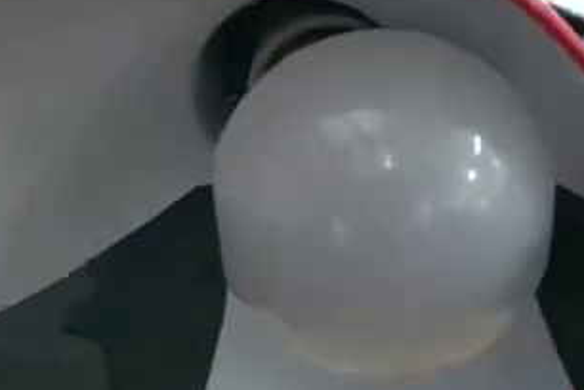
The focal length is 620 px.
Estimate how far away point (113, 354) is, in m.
0.061
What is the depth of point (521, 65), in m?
0.099
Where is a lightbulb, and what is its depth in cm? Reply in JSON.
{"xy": [382, 184], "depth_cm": 8.7}
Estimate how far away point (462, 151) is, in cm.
9.0
